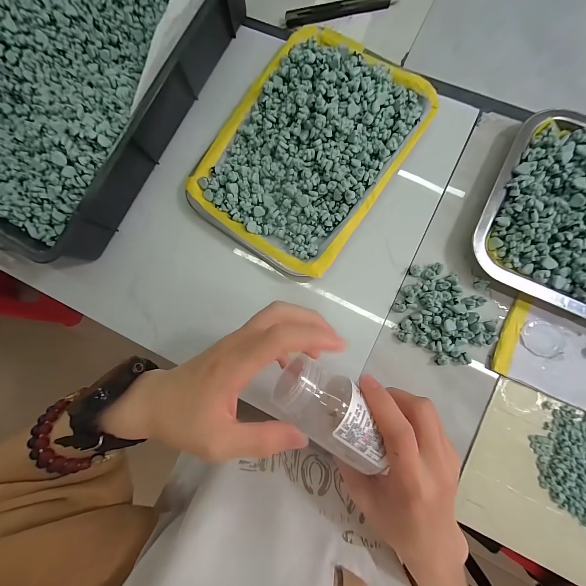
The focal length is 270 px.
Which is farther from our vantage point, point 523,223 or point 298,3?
point 298,3

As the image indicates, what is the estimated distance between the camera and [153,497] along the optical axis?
0.325 m

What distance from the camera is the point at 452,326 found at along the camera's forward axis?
0.857 ft

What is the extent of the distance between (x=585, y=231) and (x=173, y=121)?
0.437 m

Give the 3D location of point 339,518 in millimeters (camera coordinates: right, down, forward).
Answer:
(40, 196, 232)

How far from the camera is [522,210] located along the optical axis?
25.6 cm

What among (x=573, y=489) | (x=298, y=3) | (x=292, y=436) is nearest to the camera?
(x=292, y=436)

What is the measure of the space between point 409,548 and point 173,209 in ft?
1.230

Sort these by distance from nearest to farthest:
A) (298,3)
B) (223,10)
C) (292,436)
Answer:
(292,436)
(223,10)
(298,3)

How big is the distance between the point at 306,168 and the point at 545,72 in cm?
29.3

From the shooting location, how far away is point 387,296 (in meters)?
0.285

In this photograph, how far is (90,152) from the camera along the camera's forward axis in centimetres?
26.4

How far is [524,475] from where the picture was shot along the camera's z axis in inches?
10.02

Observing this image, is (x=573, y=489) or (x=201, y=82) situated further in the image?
(x=201, y=82)

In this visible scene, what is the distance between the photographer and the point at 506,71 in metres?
0.302

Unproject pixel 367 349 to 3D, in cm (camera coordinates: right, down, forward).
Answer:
(7.8, 5.9, 27.9)

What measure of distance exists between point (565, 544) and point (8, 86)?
772mm

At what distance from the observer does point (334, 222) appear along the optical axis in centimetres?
28.3

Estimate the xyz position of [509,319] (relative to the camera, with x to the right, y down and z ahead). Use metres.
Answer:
(0.218, 0.027, 0.269)

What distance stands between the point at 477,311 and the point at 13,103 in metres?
0.593

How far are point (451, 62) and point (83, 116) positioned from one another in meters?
0.410

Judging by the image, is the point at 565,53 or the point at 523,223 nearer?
the point at 523,223

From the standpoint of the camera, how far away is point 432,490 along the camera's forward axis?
0.558ft
